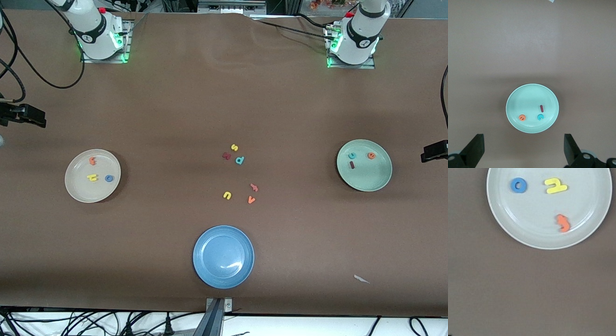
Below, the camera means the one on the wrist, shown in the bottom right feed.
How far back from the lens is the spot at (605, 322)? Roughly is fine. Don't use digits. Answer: Five hundred eighty-one millimetres
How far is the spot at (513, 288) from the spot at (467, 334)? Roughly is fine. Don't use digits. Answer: One hundred thirty-seven millimetres
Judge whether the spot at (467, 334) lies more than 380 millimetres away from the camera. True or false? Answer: True
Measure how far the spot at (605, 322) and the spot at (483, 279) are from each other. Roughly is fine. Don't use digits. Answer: Two hundred forty-four millimetres
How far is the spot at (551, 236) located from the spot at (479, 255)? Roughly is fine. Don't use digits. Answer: One hundred thirty-six millimetres
